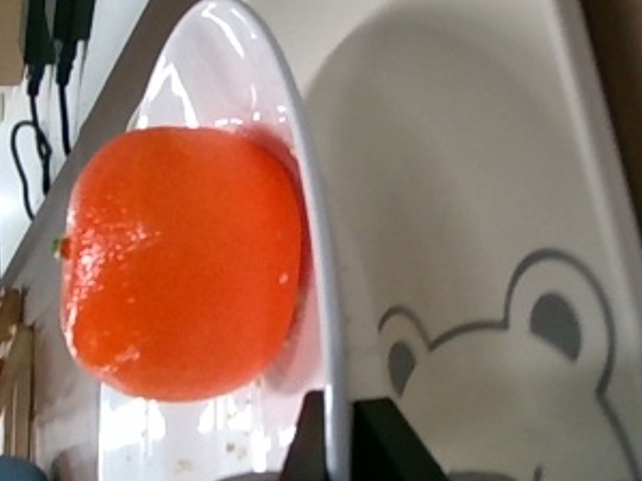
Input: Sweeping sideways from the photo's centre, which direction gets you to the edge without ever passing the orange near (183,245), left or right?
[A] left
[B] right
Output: [B]
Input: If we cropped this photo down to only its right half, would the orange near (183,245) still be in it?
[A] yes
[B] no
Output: [B]
